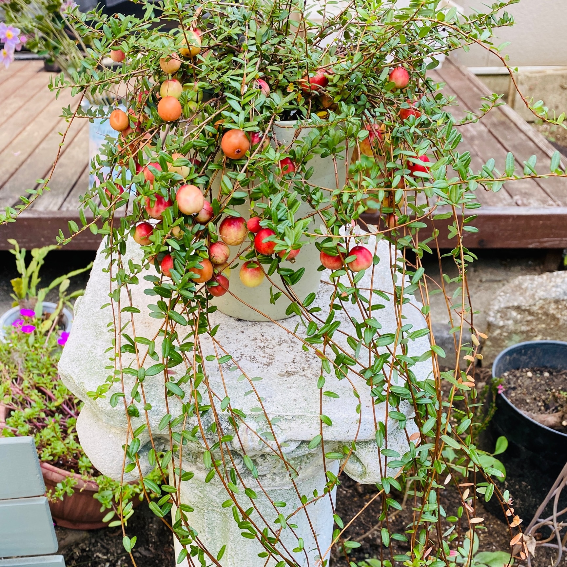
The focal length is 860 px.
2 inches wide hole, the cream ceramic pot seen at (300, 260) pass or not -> No.
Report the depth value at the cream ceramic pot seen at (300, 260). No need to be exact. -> 25 inches.
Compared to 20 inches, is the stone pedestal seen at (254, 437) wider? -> No.
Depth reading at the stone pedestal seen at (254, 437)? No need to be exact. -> 23 inches.
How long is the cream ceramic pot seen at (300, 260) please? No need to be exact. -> 6 inches.
